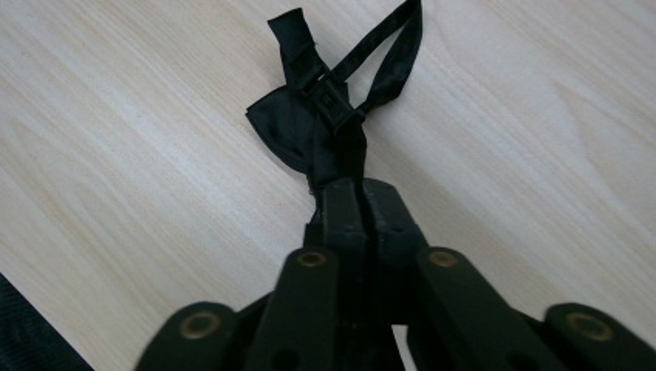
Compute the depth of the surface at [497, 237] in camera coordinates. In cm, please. 15.6cm
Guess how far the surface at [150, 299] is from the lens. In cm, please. 17.1cm
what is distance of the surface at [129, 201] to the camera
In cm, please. 17.3cm
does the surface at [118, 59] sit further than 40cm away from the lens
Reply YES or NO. NO
